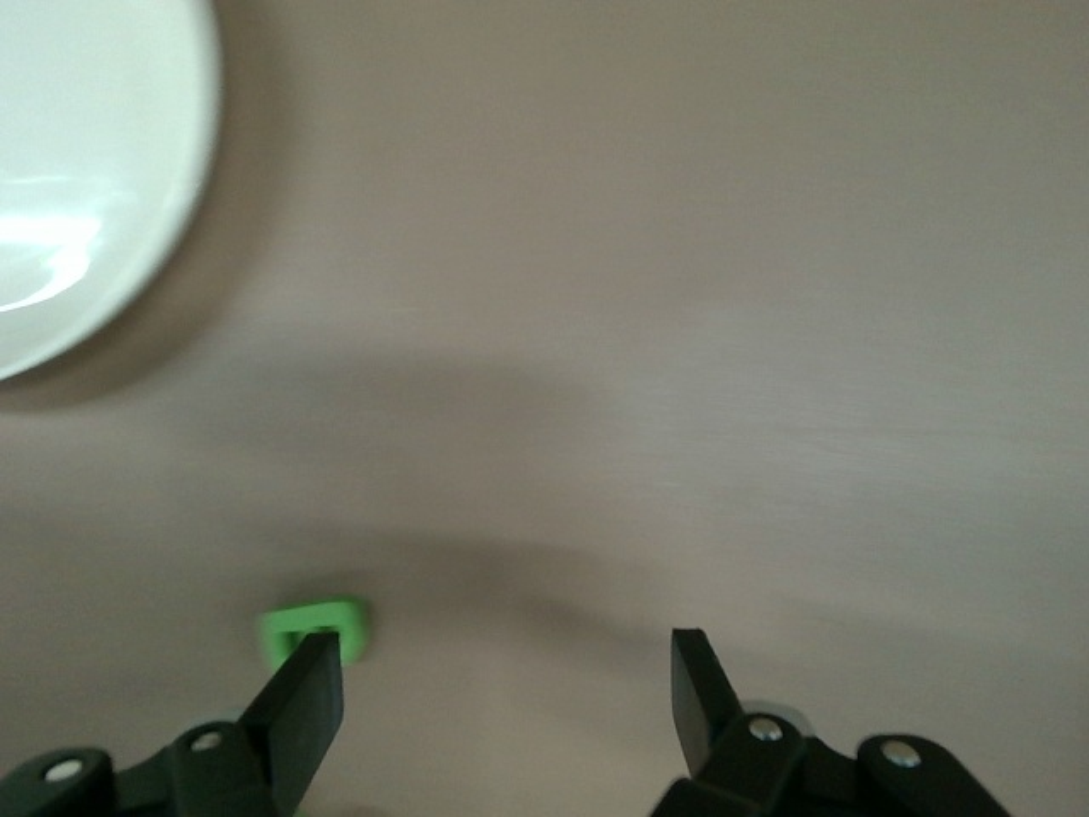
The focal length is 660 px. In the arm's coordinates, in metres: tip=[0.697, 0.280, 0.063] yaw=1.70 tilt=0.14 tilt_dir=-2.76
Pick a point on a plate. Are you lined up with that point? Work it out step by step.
Plate: at (111, 84)
Where the gripper would land: (522, 586)
Error right in the picture ≈ -0.132 m
Error up in the picture ≈ 0.169 m
Picture right, in the arm's axes = (cos(yaw), sin(yaw)) = (cos(1.70), sin(1.70)) = (-0.129, 0.992)
Picture up, in the arm's axes = (-sin(yaw), cos(yaw)) = (-0.992, -0.129)
Move = error right * picture right + error up * picture up = -0.132 * (-0.129, 0.992) + 0.169 * (-0.992, -0.129) = (-0.151, -0.153) m
Target = tip + move = (0.697, 0.280) + (-0.151, -0.153) = (0.546, 0.127) m
Distance to move = sqrt((-0.151)^2 + (-0.153)^2) = 0.215 m
Lined up (within 0.02 m)? 0.215 >= 0.02, so no
